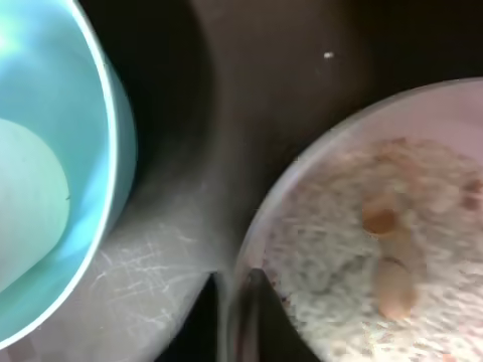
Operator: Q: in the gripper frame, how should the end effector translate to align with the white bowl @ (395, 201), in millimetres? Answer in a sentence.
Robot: Translate 59 millimeters right and 16 millimeters up.
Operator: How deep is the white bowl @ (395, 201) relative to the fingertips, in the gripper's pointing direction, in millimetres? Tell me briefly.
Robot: Approximately 31 millimeters.
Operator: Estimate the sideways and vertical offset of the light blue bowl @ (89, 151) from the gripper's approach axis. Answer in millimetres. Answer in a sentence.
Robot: It's 54 millimeters left and 29 millimeters up.
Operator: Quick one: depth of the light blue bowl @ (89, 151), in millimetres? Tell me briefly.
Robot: Roughly 124 millimeters.
